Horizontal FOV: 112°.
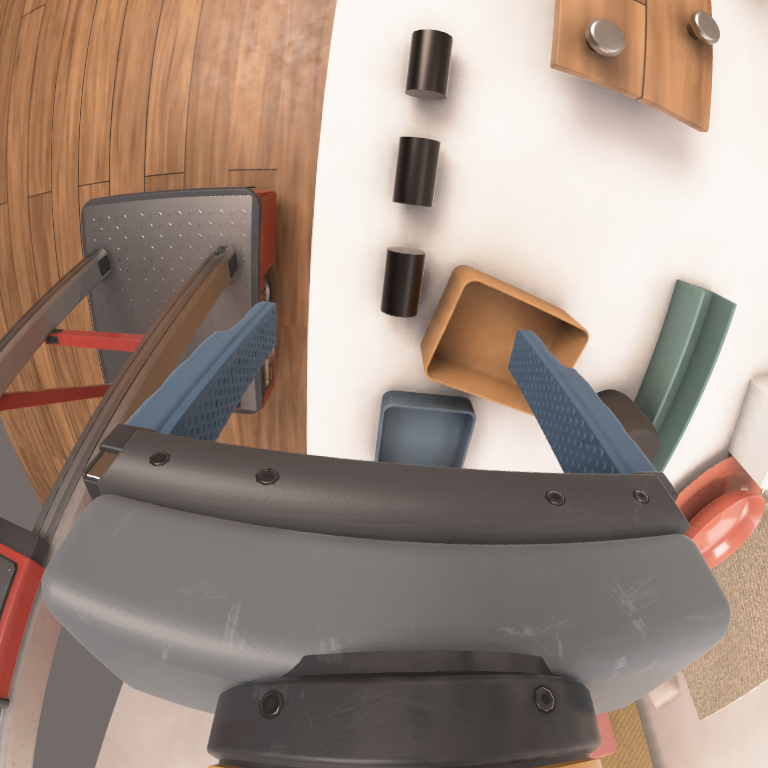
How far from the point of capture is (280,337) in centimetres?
113.2

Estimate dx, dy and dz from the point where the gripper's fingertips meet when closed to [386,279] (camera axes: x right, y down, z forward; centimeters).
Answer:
(-0.5, -5.7, 9.8)

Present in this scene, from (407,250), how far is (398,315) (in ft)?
0.175

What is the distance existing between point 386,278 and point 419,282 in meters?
0.026

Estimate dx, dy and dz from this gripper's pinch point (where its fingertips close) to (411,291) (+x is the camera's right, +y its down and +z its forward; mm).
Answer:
(15, -47, 97)

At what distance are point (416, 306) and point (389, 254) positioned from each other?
0.048m

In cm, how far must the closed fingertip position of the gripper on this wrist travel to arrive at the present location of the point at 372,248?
14.3

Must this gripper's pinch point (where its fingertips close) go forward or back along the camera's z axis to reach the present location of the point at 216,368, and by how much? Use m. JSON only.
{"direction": "back", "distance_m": 0.077}

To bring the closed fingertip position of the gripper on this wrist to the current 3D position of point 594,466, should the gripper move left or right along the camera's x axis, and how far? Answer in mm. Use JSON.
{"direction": "right", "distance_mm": 63}

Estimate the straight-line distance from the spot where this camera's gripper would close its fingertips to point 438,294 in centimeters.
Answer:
14.6

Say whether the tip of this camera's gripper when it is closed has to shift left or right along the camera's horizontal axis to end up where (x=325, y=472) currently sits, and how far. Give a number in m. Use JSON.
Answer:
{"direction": "left", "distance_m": 0.018}

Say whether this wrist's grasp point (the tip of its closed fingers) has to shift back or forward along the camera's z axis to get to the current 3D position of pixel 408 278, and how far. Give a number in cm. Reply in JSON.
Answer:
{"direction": "forward", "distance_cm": 9.0}

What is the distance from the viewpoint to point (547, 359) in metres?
0.169

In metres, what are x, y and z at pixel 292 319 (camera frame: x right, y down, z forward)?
(-0.264, -0.186, 1.105)

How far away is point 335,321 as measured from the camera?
1.149 ft

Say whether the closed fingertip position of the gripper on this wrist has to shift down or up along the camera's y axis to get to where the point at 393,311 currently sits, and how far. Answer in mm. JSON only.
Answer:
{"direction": "up", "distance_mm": 32}

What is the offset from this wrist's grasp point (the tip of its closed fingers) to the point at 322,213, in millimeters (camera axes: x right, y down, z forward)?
(-58, -116, 97)

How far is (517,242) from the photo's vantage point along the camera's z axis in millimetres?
311

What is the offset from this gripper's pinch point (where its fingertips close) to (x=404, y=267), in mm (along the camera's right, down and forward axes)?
(9, -63, 86)

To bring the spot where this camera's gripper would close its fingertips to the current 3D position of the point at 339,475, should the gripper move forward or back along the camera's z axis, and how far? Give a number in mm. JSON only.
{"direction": "back", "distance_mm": 131}
